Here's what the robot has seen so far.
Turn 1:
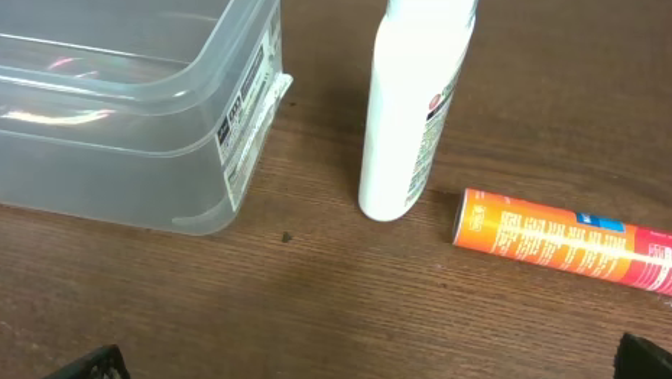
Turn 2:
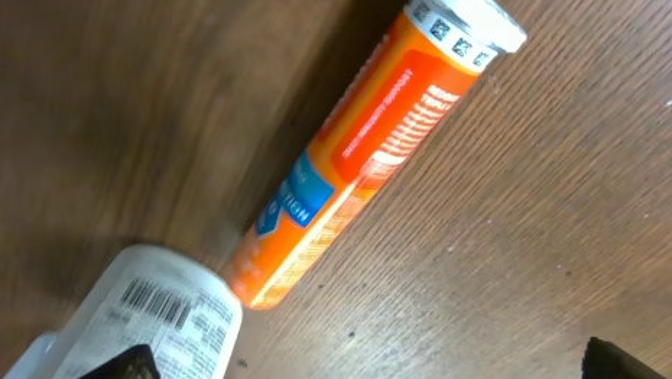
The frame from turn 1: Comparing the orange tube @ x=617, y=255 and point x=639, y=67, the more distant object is point x=639, y=67.
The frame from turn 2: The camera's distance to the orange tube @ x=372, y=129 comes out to 0.134 meters.
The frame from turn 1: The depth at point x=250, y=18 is 0.172 meters.
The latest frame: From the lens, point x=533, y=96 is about 0.152 meters away.
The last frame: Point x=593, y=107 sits 0.152 meters from the camera.
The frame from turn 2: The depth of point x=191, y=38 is 0.154 meters.
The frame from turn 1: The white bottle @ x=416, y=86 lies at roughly 0.159 meters from the camera.
